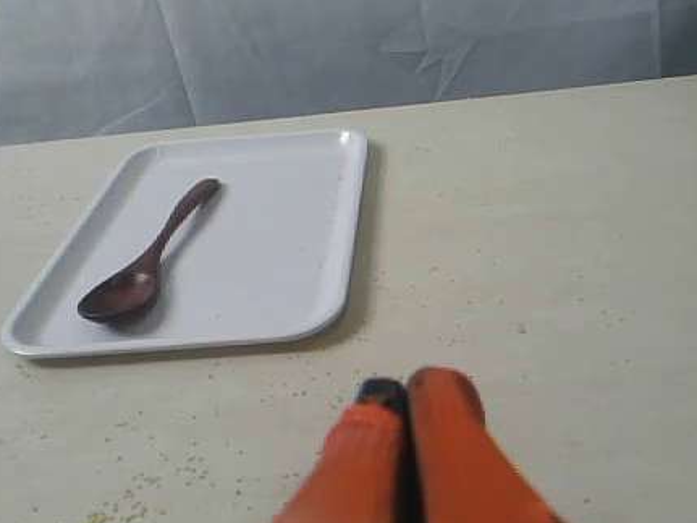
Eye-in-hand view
Looking at this photo, what's the depth of the surface at 427,221? In centimetres, please.
about 51.8 cm
Not the pixel distance, the real one: how far is the surface at 487,376 from the surface at 361,221? In centimetres, please.
about 17.2 cm
What's the z-distance of the spoon from the camera? In centimetres, please.
about 48.8 cm
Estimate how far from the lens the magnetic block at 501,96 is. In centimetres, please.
I can't see the magnetic block here.
